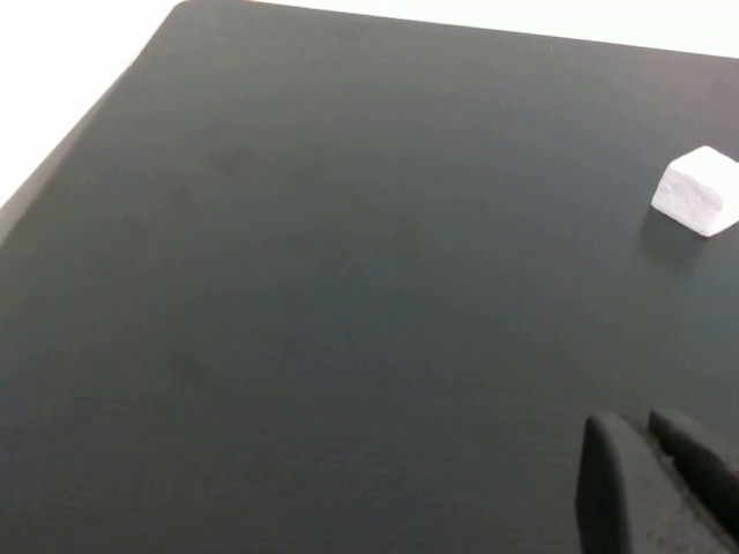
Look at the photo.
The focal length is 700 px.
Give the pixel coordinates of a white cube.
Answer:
701,191
